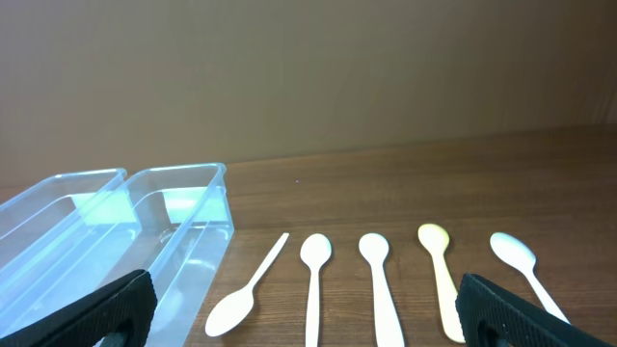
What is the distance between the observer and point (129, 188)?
0.407m

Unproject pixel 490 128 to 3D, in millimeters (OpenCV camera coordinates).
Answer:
(351, -83, 591)

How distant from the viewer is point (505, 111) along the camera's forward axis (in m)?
0.573

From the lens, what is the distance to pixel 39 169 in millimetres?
697

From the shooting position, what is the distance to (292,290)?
0.333 m

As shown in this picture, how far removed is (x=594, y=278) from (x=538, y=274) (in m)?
0.045

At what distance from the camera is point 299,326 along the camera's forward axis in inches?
11.54

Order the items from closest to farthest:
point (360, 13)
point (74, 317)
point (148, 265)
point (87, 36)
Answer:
point (74, 317), point (148, 265), point (360, 13), point (87, 36)

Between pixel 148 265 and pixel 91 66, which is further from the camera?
pixel 91 66

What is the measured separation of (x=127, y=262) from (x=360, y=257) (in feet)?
0.987

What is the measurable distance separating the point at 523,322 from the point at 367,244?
313mm

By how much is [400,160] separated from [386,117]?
91 mm

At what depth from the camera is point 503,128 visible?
0.590 metres

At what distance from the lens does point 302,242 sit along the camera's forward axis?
1.314ft

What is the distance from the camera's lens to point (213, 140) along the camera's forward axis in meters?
0.637

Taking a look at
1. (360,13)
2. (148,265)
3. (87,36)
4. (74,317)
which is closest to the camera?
(74,317)

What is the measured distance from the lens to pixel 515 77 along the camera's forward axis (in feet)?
1.783

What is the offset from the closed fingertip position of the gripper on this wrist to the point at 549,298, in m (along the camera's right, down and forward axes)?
(0.223, 0.080, 0.187)

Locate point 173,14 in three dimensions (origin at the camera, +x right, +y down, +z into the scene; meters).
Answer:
(-0.224, -0.266, 0.525)

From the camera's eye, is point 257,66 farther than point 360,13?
Yes

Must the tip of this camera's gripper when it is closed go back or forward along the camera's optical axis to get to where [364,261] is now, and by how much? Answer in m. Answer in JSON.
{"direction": "forward", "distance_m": 0.261}

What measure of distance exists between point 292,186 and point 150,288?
43.8 centimetres

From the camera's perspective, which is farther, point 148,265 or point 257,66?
point 257,66

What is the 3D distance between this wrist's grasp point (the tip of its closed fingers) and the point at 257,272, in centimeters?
28.5

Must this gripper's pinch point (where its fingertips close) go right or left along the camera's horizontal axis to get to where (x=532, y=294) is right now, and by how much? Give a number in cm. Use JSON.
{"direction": "right", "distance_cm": 21.1}

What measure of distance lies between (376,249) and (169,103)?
1.565 ft

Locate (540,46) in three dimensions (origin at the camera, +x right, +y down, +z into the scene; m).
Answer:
(0.392, -0.210, 0.517)
